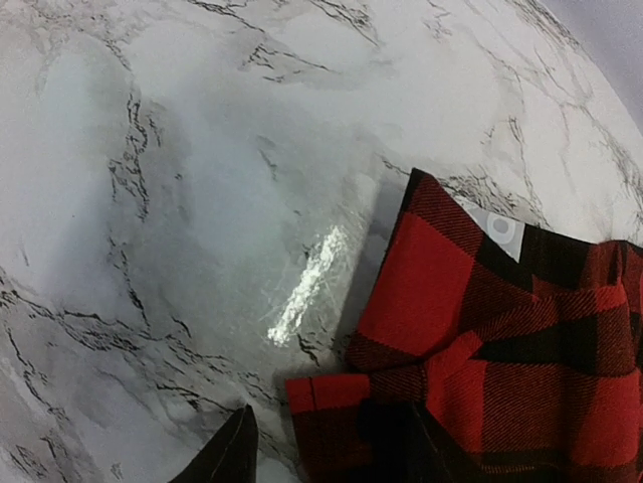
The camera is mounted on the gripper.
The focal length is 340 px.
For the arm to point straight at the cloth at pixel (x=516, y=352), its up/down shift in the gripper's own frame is 0.009 m up.
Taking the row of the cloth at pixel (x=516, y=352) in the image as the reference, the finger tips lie below it.
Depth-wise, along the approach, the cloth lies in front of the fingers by 0.018 m.
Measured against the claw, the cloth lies right.
